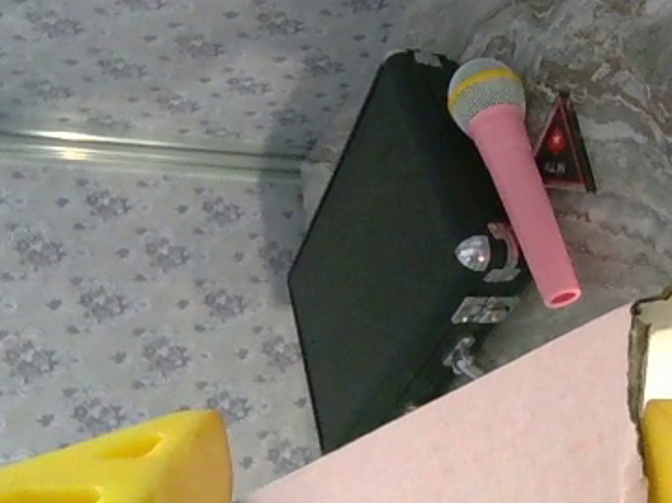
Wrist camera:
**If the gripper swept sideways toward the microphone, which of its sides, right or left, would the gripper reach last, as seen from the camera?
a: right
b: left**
a

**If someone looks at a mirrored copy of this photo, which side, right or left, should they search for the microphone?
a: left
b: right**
a

